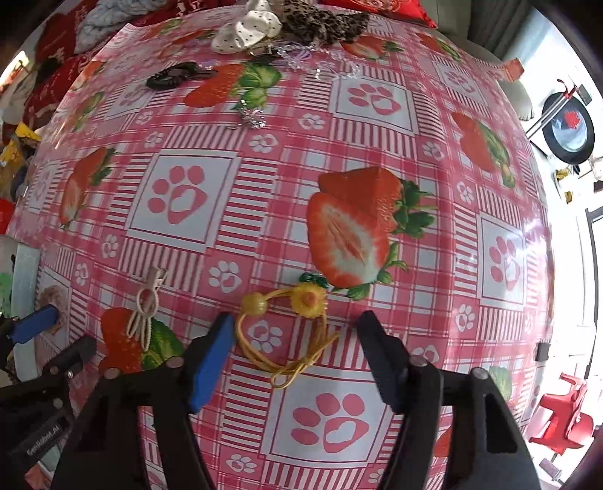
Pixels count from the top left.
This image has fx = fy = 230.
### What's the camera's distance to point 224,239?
approx. 13.2 cm

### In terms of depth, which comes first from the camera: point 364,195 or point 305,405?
point 305,405

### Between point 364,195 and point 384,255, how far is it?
approx. 4.0 cm

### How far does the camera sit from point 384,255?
approx. 13.0 cm

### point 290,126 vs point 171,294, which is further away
point 290,126

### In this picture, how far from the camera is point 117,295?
approx. 12.4 cm

